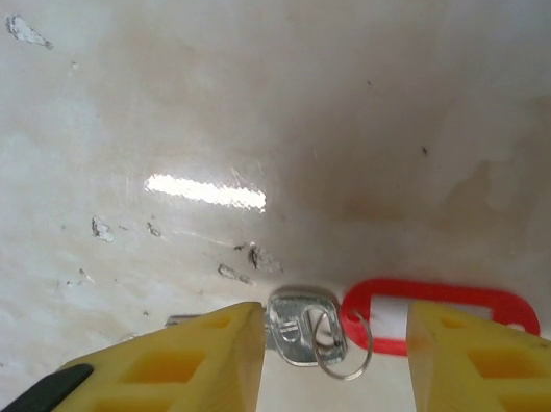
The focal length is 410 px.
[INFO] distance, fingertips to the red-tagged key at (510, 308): 42 mm
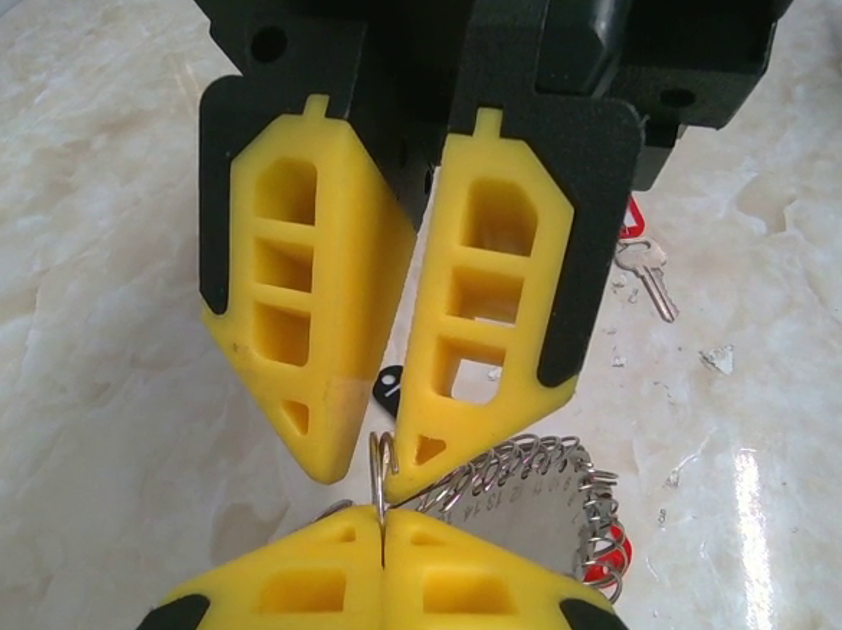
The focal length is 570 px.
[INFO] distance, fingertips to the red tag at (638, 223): 258 mm
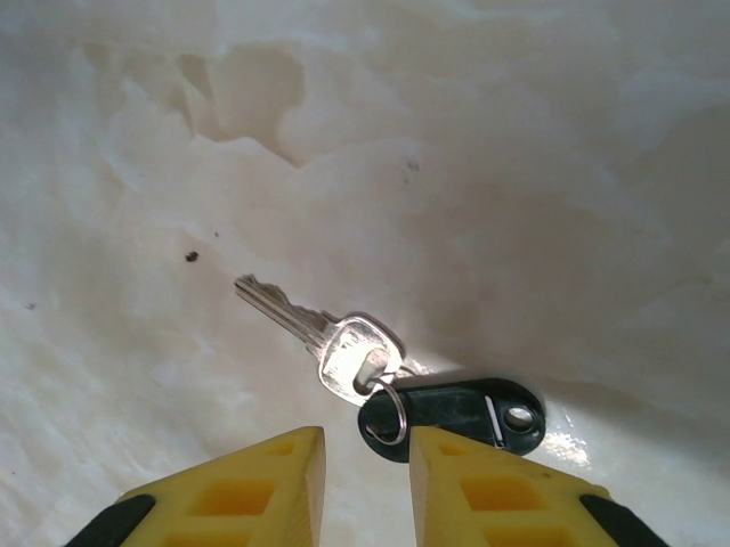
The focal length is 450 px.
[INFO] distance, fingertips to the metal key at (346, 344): 35 mm
